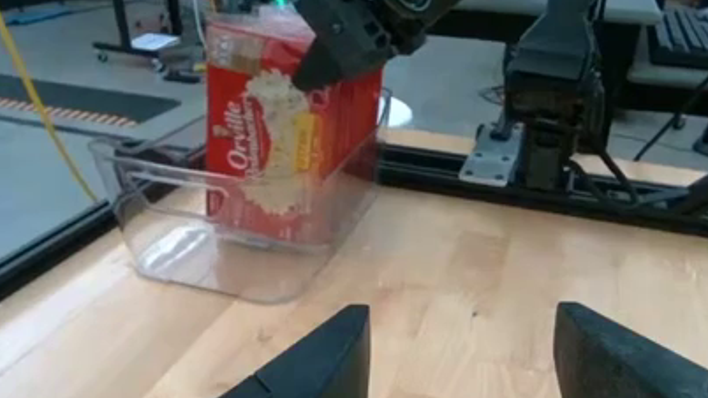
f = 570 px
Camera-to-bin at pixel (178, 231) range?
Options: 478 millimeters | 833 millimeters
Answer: 478 millimeters
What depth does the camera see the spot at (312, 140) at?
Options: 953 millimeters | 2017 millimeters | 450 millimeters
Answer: 450 millimeters
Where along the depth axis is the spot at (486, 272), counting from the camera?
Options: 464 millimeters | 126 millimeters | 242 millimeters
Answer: 464 millimeters
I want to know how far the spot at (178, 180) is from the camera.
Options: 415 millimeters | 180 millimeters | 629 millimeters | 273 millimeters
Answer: 415 millimeters
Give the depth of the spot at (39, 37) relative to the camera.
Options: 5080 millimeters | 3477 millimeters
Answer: 5080 millimeters
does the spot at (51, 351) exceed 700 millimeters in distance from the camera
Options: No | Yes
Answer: No
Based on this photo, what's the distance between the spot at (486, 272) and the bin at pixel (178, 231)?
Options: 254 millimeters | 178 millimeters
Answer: 254 millimeters
